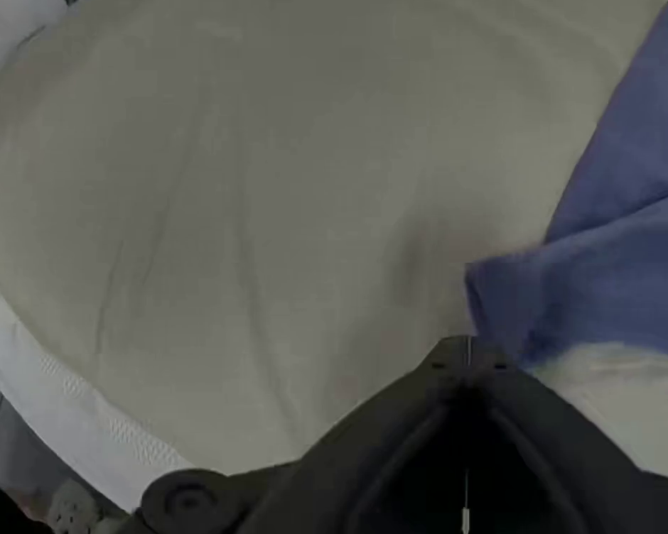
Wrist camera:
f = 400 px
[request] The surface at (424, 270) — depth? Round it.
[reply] 19cm
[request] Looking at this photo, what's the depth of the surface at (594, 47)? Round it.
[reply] 23cm
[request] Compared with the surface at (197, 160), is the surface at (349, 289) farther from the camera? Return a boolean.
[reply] false
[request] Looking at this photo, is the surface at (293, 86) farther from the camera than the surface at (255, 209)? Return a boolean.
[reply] true
